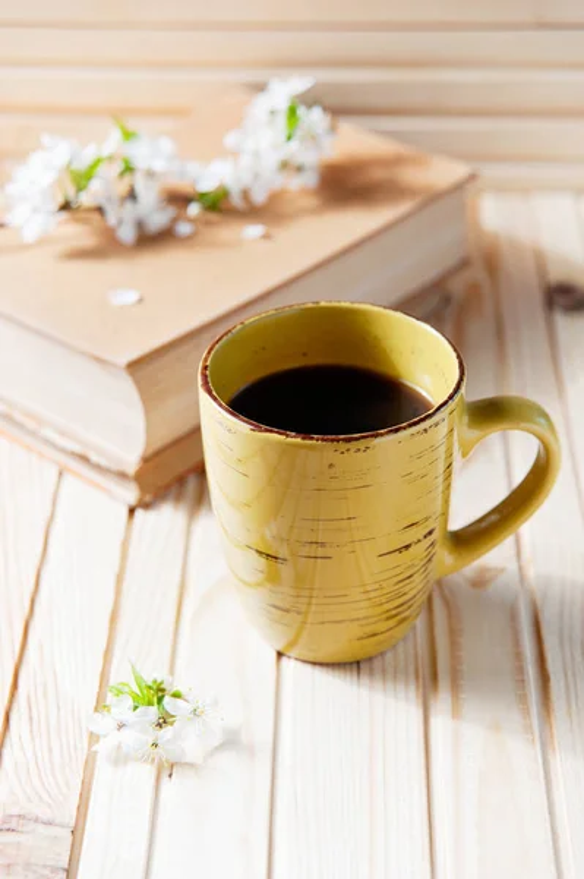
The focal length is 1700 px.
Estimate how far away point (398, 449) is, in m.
0.529
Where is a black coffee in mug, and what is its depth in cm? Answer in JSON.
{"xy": [330, 400], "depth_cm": 58.9}
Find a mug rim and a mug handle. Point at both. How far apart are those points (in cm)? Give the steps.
Mug rim: pixel (325, 437), depth ≈ 52.2 cm
Mug handle: pixel (520, 495), depth ≈ 59.1 cm
Gap across the image ≈ 7.2 cm
Depth gap = 59.1 - 52.2 = 6.9 cm
Straight-line distance = sqrt(gap across the image^2 + depth gap^2) = sqrt(7.2^2 + 6.9^2) = 10.0 cm
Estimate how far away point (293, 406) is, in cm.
58.7
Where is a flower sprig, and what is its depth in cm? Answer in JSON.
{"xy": [157, 721], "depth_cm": 57.3}
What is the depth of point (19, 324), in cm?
66.5
